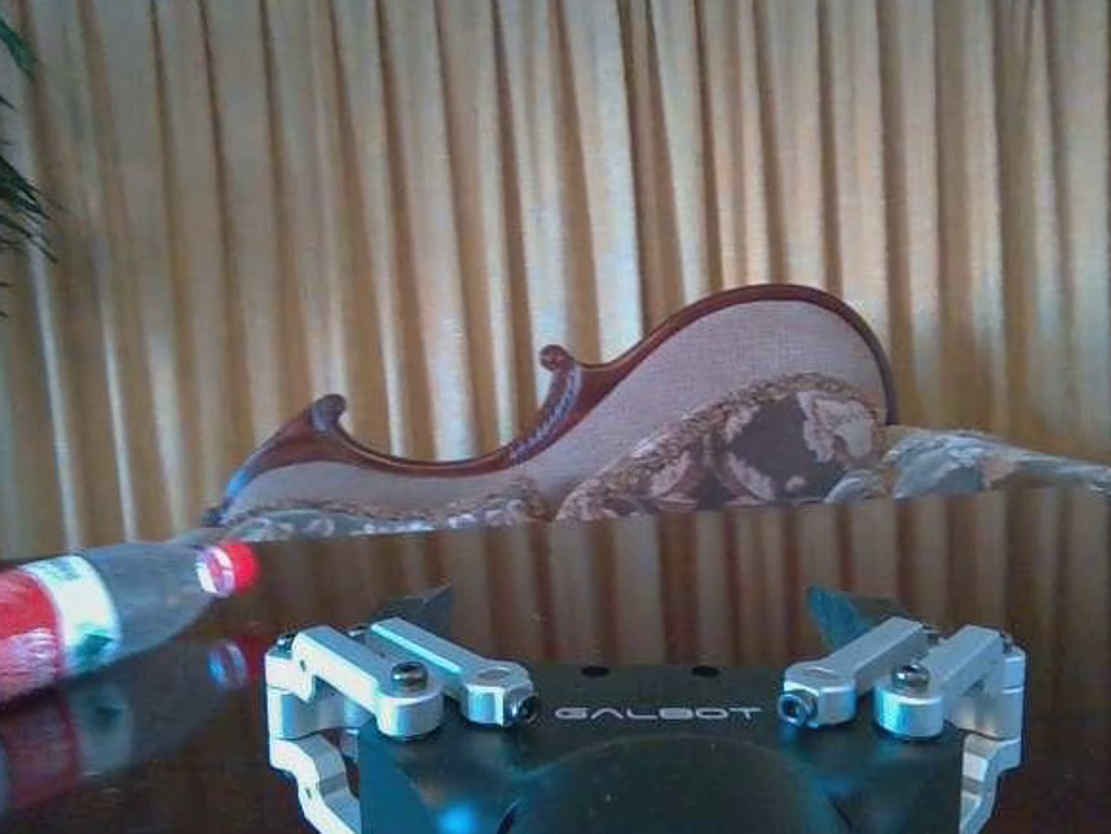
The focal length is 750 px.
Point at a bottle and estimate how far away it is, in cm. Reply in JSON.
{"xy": [71, 614], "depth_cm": 36.2}
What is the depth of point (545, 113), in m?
2.267
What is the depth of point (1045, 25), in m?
2.268
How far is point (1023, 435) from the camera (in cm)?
235.6
